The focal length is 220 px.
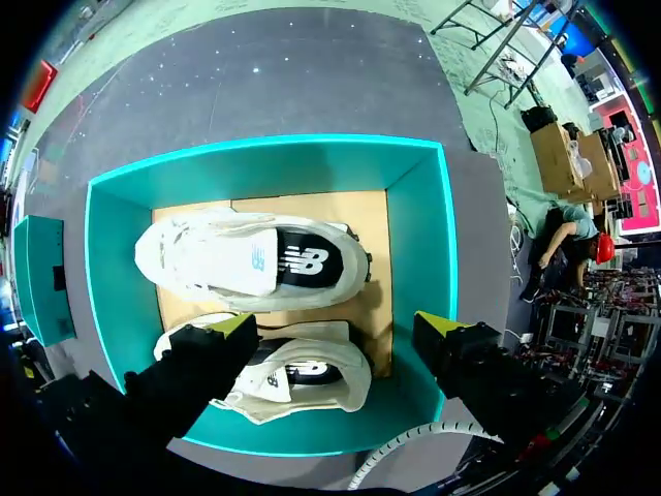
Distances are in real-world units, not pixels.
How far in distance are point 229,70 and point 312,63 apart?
57.1 centimetres

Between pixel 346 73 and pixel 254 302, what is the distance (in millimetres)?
1464

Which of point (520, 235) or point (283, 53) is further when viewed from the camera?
point (520, 235)

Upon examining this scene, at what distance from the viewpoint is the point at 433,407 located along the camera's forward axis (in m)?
0.17

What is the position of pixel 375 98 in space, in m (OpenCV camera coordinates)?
(0.244, -0.850, 1.128)

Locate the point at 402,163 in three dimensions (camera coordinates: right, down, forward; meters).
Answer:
(0.065, -0.072, 0.197)

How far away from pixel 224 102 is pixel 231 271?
52.74 inches

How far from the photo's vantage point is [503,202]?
0.34 m

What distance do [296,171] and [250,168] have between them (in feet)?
0.15

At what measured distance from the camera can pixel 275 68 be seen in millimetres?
1072

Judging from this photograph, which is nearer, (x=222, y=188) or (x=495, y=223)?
(x=222, y=188)

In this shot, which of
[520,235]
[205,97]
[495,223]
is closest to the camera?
[495,223]

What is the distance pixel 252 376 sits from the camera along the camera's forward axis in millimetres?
175

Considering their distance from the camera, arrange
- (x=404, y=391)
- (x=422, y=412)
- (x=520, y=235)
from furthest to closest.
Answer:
(x=520, y=235), (x=404, y=391), (x=422, y=412)

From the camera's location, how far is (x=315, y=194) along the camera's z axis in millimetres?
281

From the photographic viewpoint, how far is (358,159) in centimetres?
18.3

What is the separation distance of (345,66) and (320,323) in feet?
4.96

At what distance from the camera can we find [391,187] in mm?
270

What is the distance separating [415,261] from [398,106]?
50.37 inches

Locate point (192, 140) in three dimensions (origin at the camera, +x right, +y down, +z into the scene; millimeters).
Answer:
(-840, -577, 996)

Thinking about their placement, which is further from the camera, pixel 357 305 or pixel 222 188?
pixel 357 305

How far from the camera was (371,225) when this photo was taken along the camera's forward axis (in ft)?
0.95

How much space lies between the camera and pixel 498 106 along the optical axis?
1.27 metres
